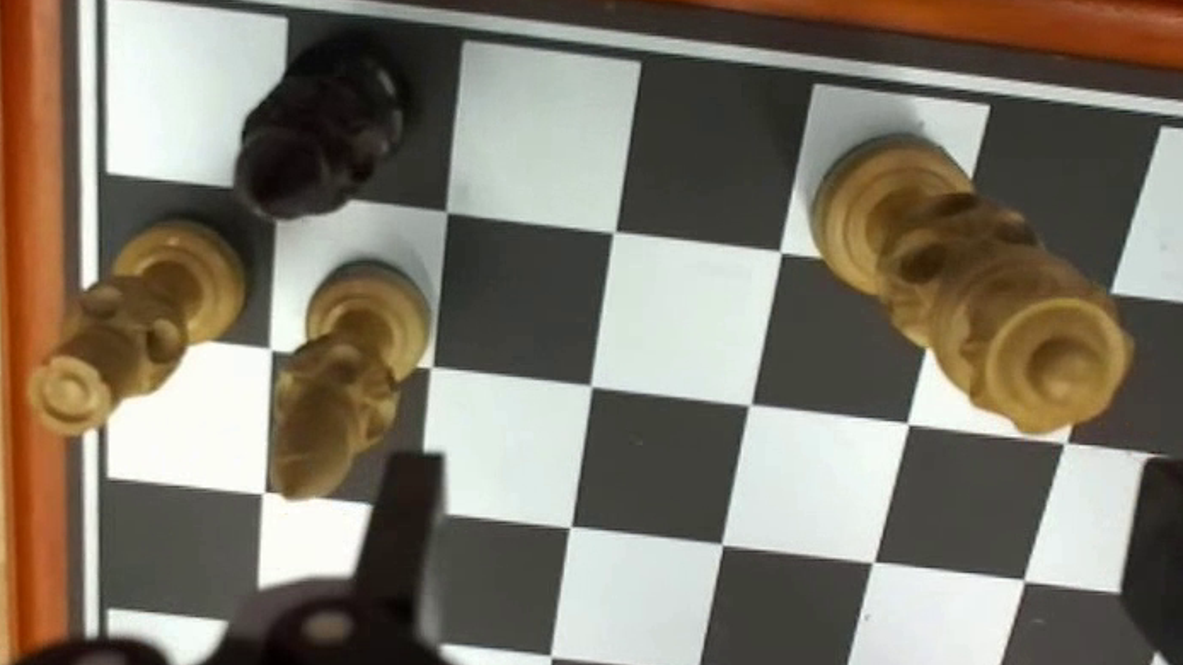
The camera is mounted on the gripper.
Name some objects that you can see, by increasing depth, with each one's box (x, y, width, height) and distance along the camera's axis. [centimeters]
light wooden chess piece: [811, 136, 321, 297]; 19.3 cm
dark brown chess piece: [235, 34, 174, 186]; 23.4 cm
light wooden chess piece: [27, 220, 220, 217]; 28.3 cm
light wooden chess piece: [269, 263, 162, 237]; 29.0 cm

